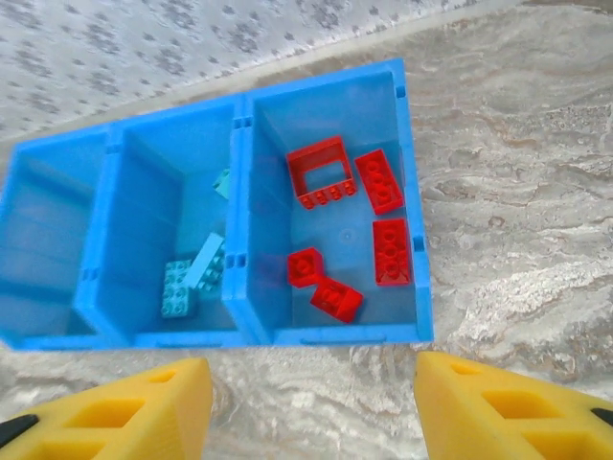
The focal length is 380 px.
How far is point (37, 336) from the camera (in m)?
0.437
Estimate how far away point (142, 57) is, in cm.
51.8
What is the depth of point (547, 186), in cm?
36.6
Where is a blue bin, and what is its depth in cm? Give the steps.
Location: (109, 201)
Edges: (204, 101), (217, 345)
Apparent size = √((217 − 204)² + (345 − 101)²) = 244 px
Real size ≈ 24.0 cm
Depth = focal length × real size / apparent size = 380 × 24.0 / 244 = 37.4 cm
